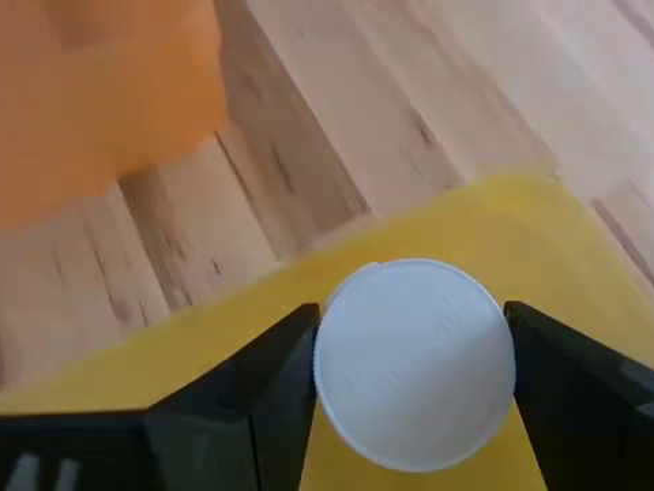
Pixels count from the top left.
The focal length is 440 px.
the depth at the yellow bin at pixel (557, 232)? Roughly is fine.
17 cm
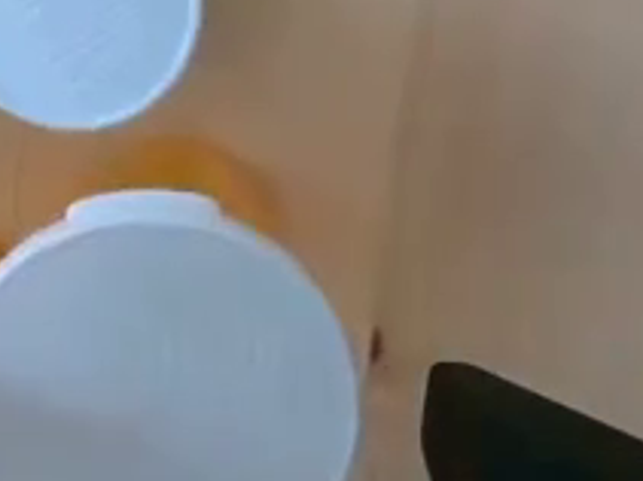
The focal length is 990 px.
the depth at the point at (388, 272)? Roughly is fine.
18 cm
